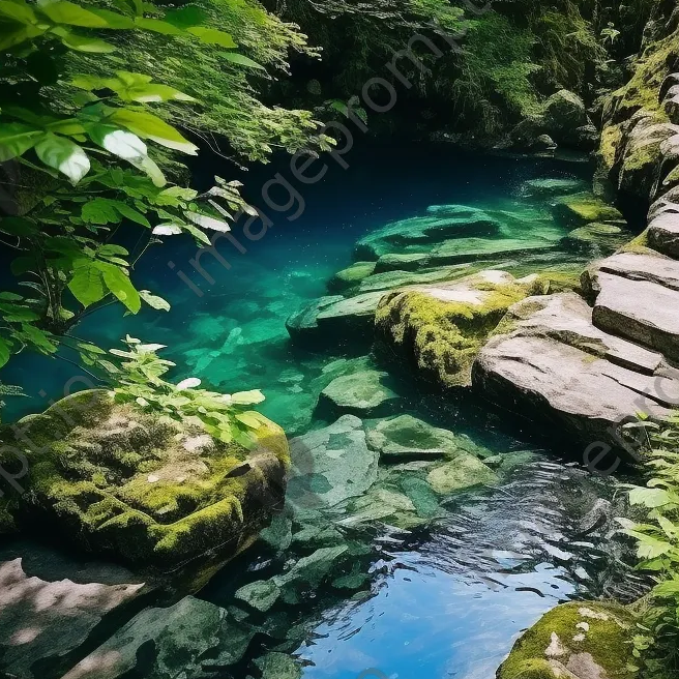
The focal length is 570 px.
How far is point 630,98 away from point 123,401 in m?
15.1

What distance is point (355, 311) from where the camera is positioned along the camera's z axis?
9.36 metres

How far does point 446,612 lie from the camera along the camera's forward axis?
451cm

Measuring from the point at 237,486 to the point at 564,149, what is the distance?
18.3m

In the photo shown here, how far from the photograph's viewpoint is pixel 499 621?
4.33 meters

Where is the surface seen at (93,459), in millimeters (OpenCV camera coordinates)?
(-2300, 1151, 5547)

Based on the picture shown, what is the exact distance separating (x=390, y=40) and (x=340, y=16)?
1.91 meters

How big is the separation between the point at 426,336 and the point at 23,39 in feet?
21.6

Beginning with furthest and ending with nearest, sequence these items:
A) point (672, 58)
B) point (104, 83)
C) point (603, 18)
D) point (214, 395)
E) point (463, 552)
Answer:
point (603, 18) > point (672, 58) > point (463, 552) > point (214, 395) > point (104, 83)

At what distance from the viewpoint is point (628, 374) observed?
596cm

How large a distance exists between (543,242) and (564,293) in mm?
4204

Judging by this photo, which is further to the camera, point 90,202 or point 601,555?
point 601,555

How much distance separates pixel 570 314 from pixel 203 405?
18.4 ft

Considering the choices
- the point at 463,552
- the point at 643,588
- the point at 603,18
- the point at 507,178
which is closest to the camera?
the point at 643,588

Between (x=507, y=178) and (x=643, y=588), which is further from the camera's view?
(x=507, y=178)

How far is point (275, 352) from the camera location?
949cm

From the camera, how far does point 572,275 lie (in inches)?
343

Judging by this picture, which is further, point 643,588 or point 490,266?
point 490,266

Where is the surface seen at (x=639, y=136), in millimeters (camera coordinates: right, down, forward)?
(6047, -4051, 11538)

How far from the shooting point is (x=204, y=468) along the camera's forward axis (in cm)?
553

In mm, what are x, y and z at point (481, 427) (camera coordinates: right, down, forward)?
(1715, 1068, 6662)

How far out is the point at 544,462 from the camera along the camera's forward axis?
592 centimetres

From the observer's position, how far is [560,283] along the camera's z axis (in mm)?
8429
